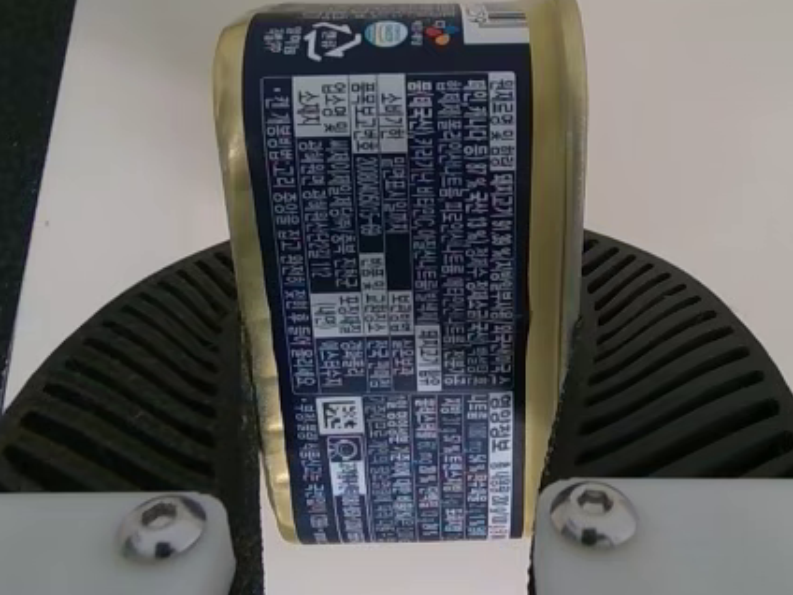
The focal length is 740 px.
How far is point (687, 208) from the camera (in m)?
0.245
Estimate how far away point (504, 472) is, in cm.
11.0
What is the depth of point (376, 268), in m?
0.098
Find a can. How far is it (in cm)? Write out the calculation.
Position in the image: (401, 139)
Opposite edges: (237, 282), (579, 259)
Span in the image = sqrt((579 - 237)**2 + (282 - 259)**2) = 343 px
Physical span ~ 4.6 cm
Depth = focal length * physical span / span in the image = 740 * 4.6 / 343 = 9.9 cm
